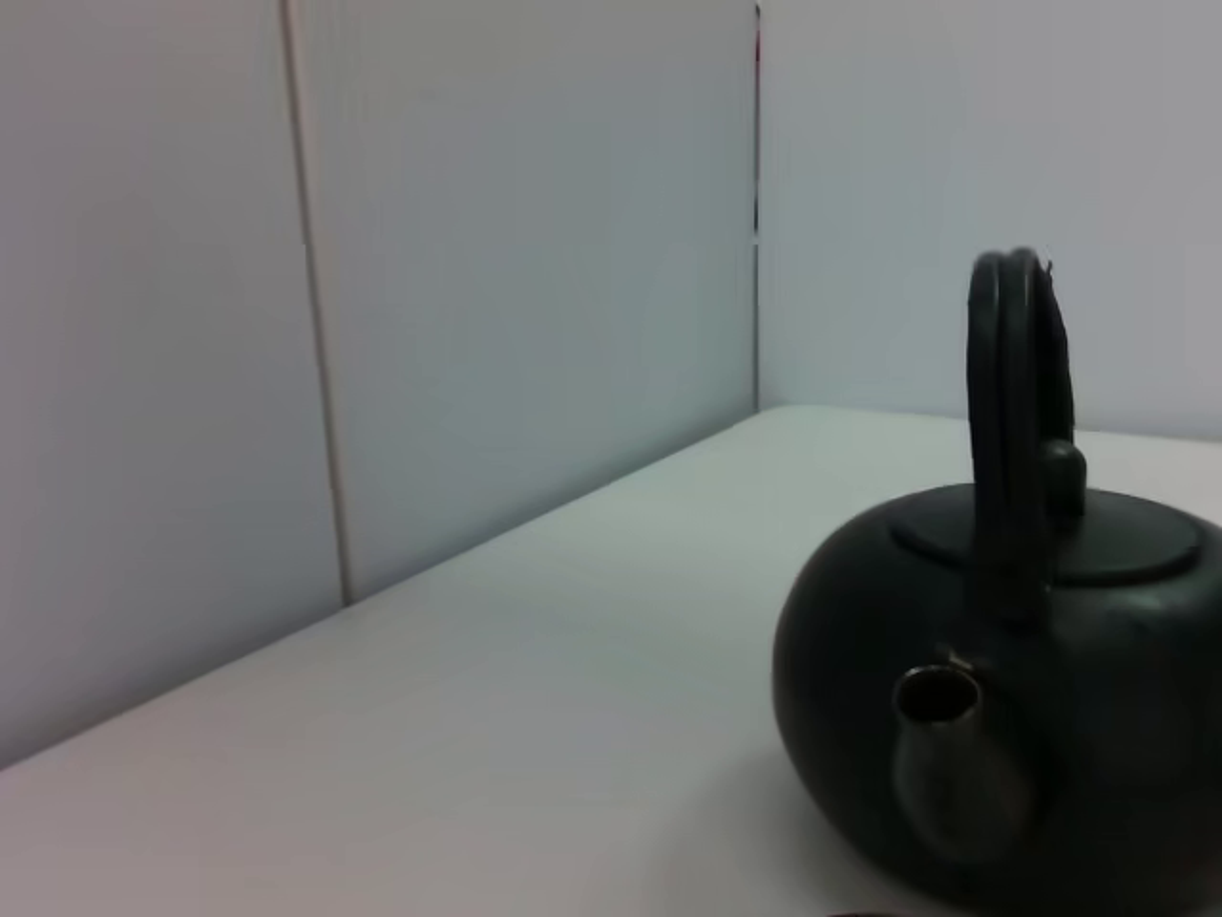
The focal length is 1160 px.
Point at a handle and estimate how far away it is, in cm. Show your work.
Pixel: (1028, 467)
Edge pixels: (1025, 251), (1028, 621)
Span in pixels = sqrt((1028 - 1025)^2 + (621 - 251)^2) = 370 px
True span: about 8.8 cm
Depth = focal length * true span / span in pixels = 1160 * 8.8 / 370 = 27.6 cm
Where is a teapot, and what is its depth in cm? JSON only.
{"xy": [999, 644], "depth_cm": 25.4}
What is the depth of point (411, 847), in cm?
32.6
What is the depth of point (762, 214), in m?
0.781
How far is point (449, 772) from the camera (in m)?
0.362
